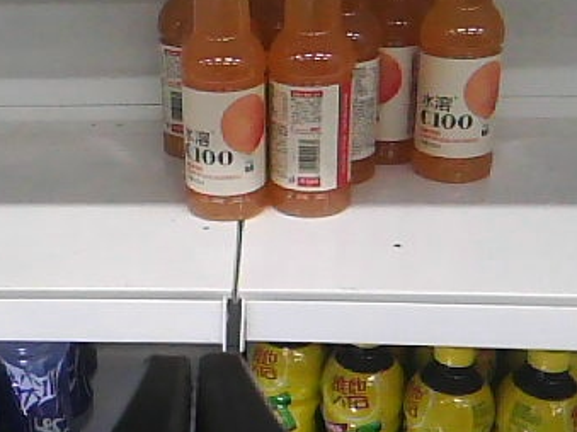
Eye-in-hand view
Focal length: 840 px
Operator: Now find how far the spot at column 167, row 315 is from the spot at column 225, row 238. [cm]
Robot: 9.0
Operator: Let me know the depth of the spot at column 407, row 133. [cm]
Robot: 72.7
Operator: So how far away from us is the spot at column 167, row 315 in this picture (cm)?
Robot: 54.7
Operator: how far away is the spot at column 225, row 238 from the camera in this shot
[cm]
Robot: 61.5
